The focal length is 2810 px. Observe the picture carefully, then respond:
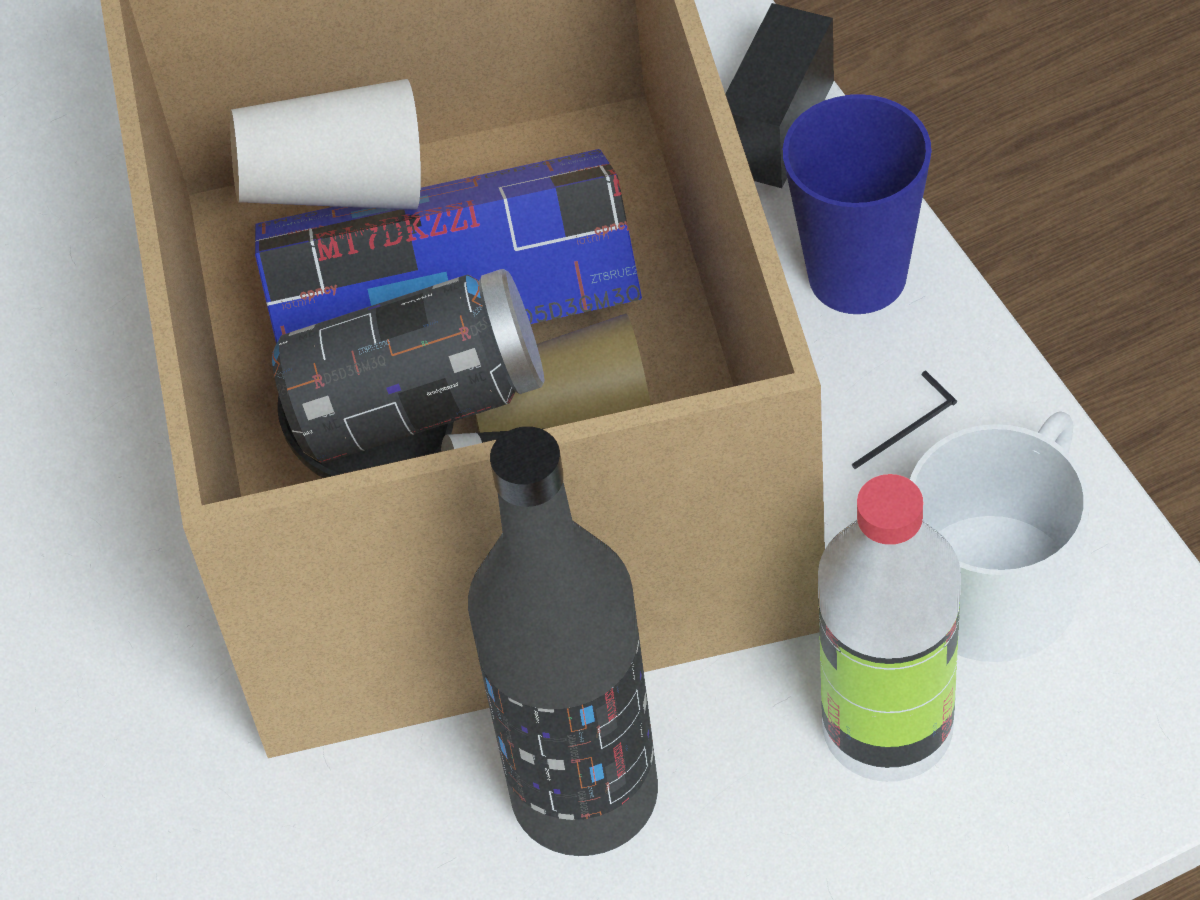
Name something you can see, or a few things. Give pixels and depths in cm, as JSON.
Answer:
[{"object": "hex key", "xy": [913, 425], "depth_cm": 154.7}, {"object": "jar", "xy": [406, 365], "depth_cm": 140.5}]

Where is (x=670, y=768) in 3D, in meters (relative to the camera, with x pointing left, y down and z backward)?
(-0.036, 0.163, -1.442)

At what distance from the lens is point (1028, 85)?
2824 mm

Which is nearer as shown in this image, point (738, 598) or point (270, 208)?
point (738, 598)

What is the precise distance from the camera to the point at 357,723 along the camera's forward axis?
4.774ft

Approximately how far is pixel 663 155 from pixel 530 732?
47.2 cm

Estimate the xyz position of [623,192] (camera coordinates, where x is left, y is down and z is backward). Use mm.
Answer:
(-14, -152, -1659)

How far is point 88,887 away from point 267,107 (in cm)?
42.2

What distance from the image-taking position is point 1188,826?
1401mm

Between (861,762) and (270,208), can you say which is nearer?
(861,762)

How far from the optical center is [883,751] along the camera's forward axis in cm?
140.2

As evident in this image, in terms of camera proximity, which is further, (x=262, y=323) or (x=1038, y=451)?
(x=262, y=323)

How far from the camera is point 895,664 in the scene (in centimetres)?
133.2

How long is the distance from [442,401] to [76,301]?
0.334 meters

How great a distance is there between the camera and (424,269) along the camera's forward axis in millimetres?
1533

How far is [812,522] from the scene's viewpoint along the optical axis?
1.394 meters

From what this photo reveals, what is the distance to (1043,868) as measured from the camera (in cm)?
139.4

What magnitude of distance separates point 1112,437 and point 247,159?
1.269m
